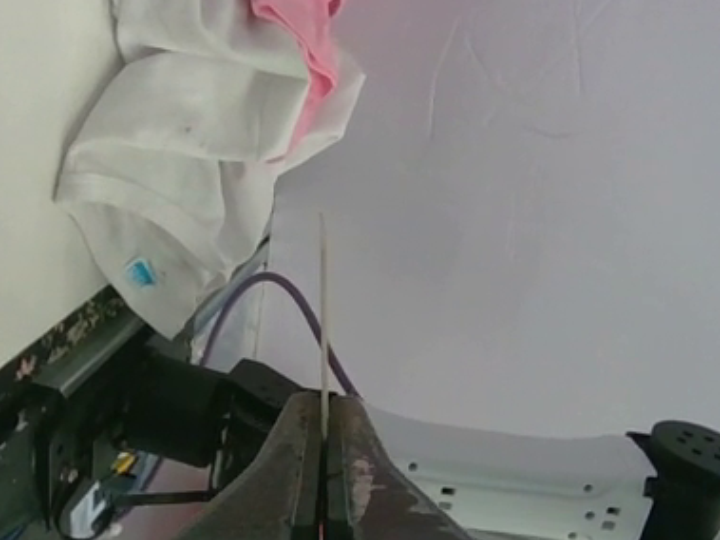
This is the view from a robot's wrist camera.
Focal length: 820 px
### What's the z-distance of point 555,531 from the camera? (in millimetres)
That's 492 mm.

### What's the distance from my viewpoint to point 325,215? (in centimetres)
78.8 cm.

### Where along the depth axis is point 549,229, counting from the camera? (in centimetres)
That's 74.1 cm.

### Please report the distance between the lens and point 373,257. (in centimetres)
About 79.3 cm from the camera.

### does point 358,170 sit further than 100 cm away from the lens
no

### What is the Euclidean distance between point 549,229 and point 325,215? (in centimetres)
20.9 cm

